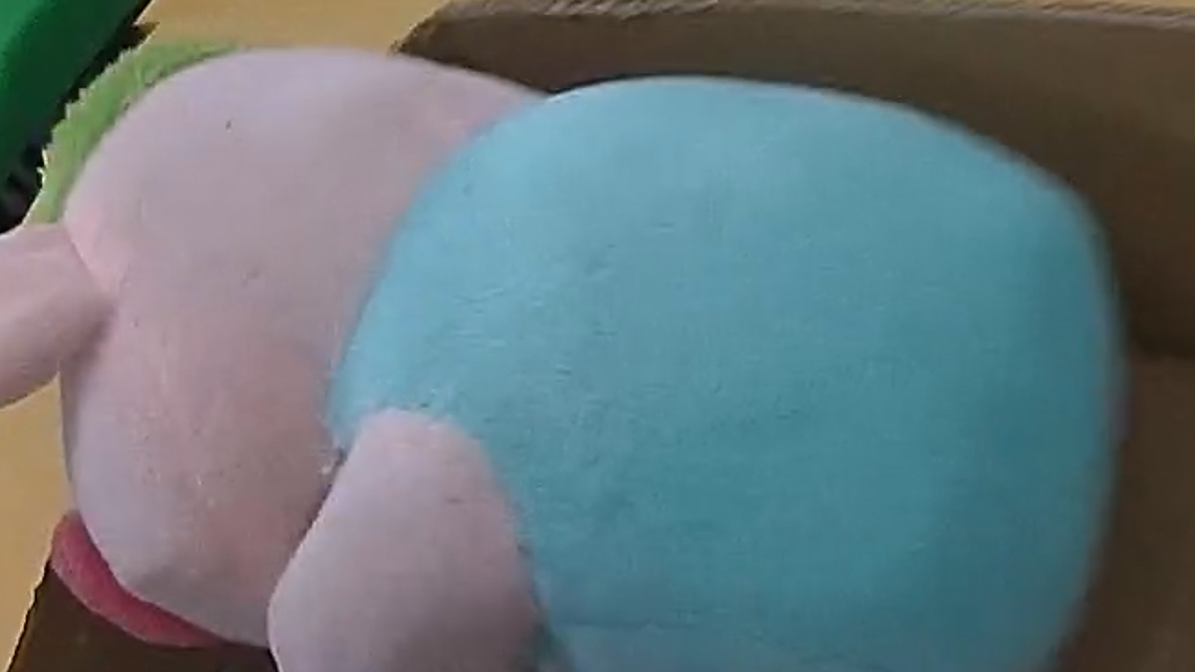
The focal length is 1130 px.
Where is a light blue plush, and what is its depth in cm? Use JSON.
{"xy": [777, 362], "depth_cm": 12.6}
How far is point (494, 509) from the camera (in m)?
0.127
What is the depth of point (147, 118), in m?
0.156
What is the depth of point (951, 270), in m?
0.130
